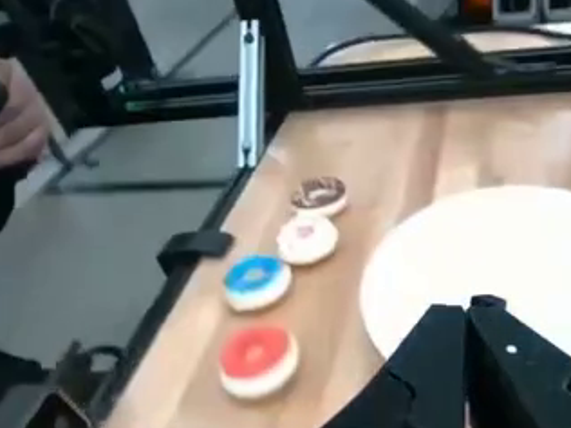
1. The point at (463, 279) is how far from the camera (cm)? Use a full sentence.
The range from the camera to the point at (463, 279) is 37.4 cm.
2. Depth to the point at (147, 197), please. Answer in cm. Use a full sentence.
Along the camera's viewing axis, the point at (147, 197) is 230.0 cm out.
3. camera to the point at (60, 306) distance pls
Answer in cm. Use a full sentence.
Along the camera's viewing axis, the point at (60, 306) is 191.9 cm out.
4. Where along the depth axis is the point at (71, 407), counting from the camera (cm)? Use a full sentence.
The camera sees the point at (71, 407) at a depth of 36.3 cm.
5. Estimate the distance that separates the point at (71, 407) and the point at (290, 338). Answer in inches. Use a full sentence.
The point at (290, 338) lies at a distance from the point at (71, 407) of about 5.0 in.
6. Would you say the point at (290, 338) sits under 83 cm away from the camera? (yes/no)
yes
